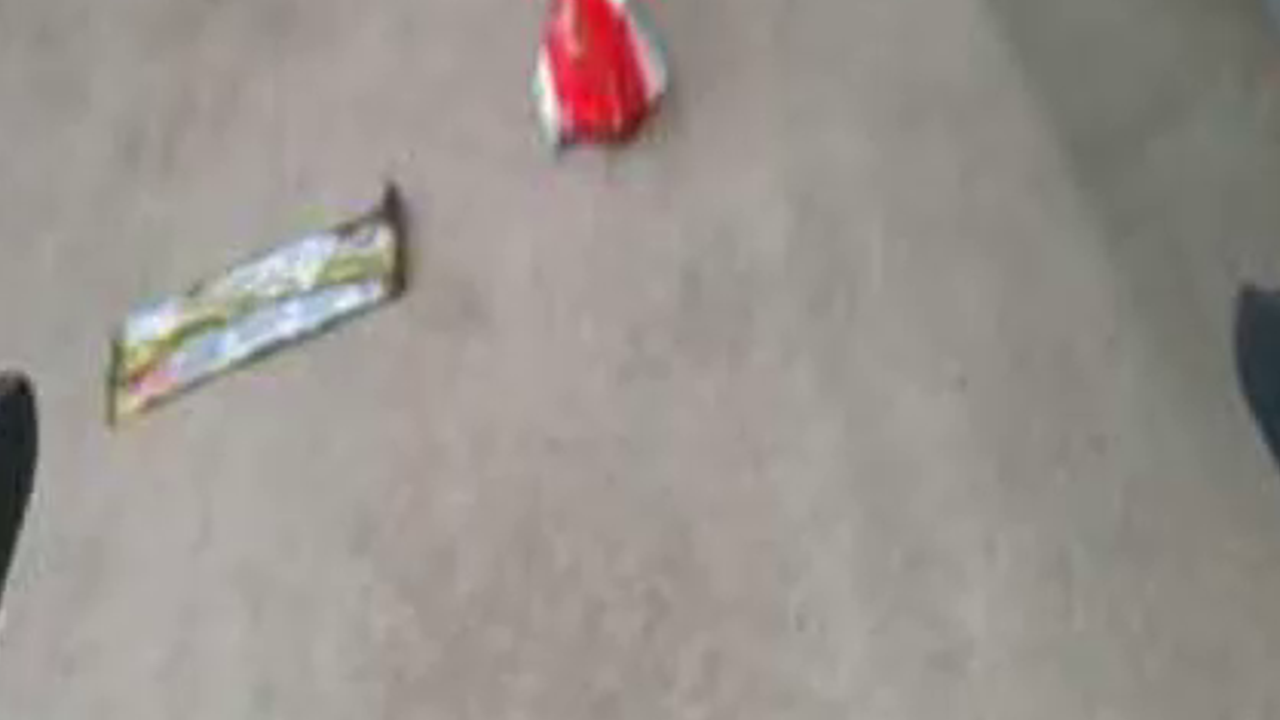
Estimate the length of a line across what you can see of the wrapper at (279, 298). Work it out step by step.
Real span ≈ 20.2 cm
Edges: (108, 382), (402, 239)
Span in pixels = √((402 − 108)² + (382 − 239)²) = 327 px
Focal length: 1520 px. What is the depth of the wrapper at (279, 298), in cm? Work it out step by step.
Depth = focal length × real span ÷ span in pixels = 1520 × 20.2 ÷ 327 = 93.9 cm
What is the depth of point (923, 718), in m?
0.578
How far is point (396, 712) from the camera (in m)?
0.693
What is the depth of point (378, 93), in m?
1.049
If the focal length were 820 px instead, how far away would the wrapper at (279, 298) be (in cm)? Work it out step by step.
Depth = focal length × real span ÷ span in pixels = 820 × 20.2 ÷ 327 = 50.7 cm
